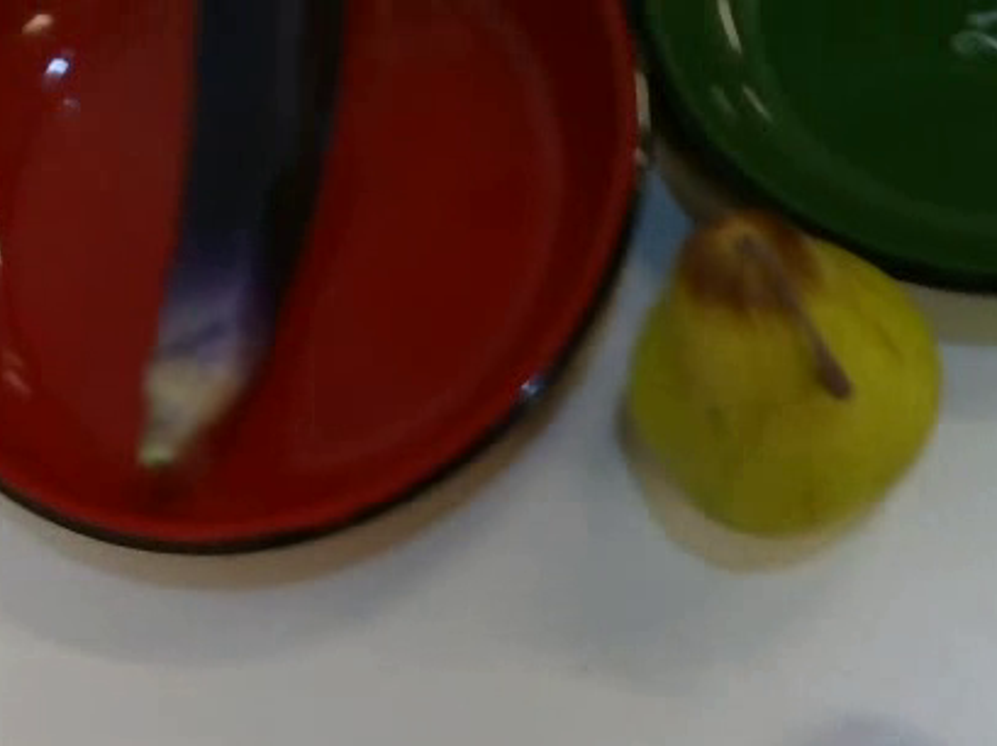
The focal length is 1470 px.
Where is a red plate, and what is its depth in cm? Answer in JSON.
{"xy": [476, 201], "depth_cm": 44.9}
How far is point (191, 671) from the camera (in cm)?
44.1
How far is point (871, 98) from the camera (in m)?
0.429
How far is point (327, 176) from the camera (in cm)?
46.4
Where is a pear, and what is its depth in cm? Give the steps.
Location: (786, 366)
Opposite edges: (648, 320), (916, 454)
Apparent span = √((916 - 648)² + (454 - 320)²) = 300 px
True span ≈ 7.1 cm
Distance = focal length × true span / apparent span = 1470 × 7.1 / 300 = 34.8 cm
